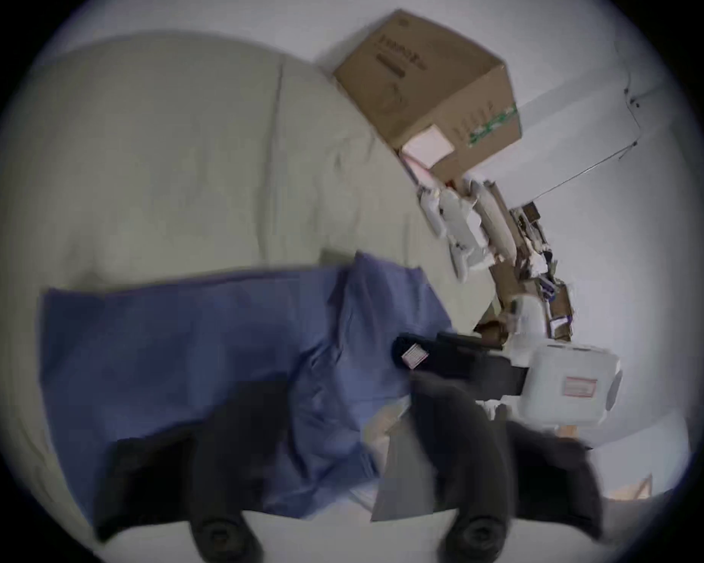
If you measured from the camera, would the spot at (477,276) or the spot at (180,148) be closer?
The nearer one is the spot at (180,148).
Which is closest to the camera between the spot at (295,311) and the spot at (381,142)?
It's the spot at (295,311).
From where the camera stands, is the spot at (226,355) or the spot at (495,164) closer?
The closer one is the spot at (226,355).
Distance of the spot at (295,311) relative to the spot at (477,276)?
It comes to 0.711 meters.
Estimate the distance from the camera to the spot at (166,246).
Its depth is about 0.125 meters.
